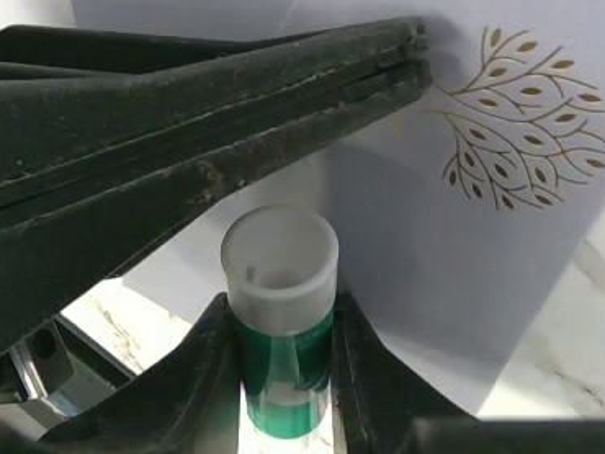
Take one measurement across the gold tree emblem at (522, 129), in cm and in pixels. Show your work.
Actual span ≈ 2.4 cm
Edge pixels: (465, 87), (590, 178)
Span in the image = √((590 - 465)² + (178 - 87)²) = 155 px
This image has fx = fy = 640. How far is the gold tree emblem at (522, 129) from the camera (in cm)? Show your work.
Depth = focal length · actual span / span in the image = 640 · 2.4 / 155 = 9.9 cm
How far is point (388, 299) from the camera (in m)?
0.142
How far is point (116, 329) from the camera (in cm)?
23.3
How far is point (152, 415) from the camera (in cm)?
8.1
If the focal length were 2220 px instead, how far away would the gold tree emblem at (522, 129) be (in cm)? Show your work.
Depth = focal length · actual span / span in the image = 2220 · 2.4 / 155 = 34.4 cm
